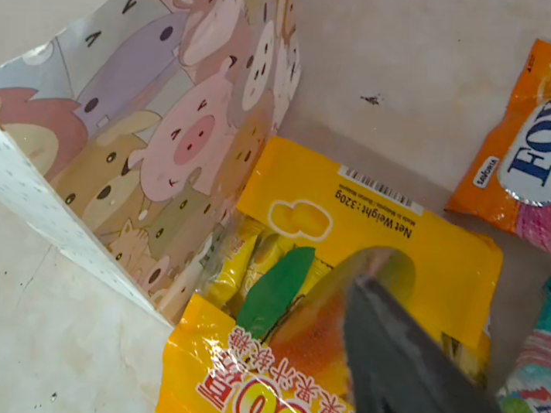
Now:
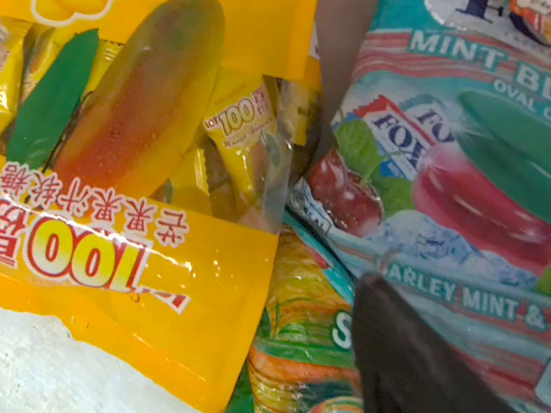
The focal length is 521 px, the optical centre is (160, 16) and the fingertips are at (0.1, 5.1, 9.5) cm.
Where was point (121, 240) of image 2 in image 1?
out of view
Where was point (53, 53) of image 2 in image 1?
[276, 255]
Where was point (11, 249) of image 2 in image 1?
[225, 395]
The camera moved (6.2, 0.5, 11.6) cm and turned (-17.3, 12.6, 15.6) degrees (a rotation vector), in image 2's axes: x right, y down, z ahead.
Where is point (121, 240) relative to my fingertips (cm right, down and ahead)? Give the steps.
Match in image 1: out of view, so can't triangulate
Depth by eye ≈ 18.7 cm
Right of the camera ≈ -1.4 cm
Down from the camera ≈ 7.5 cm
Offset = (right, down, depth) - fingertips = (-1.4, 7.5, 18.7) - (0.1, 5.1, 9.5) = (-1.5, 2.4, 9.2) cm
Is that point where the fingertips would close? no
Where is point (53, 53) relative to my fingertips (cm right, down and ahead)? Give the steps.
Match in image 1: (276, 255)
Lens distortion: small
Corrected for the turn = (276, 255) rotated by (17.3, -12.6, -15.6) degrees = (189, 60)
Disparity in x = 189 - 53 = 136 px
Pixels from centre = 189 - 160 = 29 px
Depth = (focal length * move right - pixels from centre * move ahead) / disparity = (521 * 6.2 - 29 * 11.6) / 136 = (3230.2 - 336.4) / 136 = 2893.8 / 136 = 21.3 cm
Right of the camera = (x - centre x) * depth / focal length = (53 - 160) * 21.3 / 521 = -4.4 cm
Down from the camera = (y - centre y) * depth / focal length = (53 - 16) * 21.3 / 521 = 1.5 cm
Offset = (right, down, depth) - fingertips = (-4.4, 1.5, 21.3) - (0.1, 5.1, 9.5) = (-4.5, -3.6, 11.8) cm
Is that point where the fingertips would close? no
